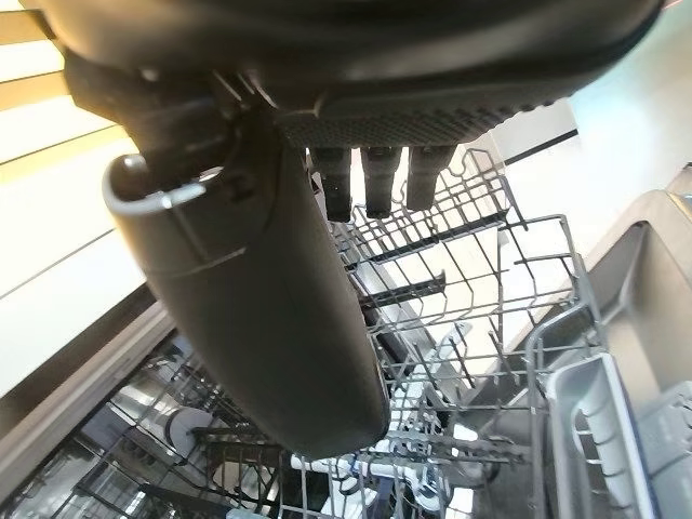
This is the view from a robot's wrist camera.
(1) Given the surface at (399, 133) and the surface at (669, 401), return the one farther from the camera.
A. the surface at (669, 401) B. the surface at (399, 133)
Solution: A
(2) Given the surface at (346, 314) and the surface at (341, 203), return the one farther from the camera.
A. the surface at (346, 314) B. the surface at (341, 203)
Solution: B
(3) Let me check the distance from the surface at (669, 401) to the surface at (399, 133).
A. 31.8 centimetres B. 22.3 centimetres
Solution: A
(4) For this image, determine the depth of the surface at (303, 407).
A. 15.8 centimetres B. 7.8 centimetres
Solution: B
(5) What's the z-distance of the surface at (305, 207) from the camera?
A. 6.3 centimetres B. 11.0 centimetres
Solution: A
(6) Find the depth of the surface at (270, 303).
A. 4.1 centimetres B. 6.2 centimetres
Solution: B
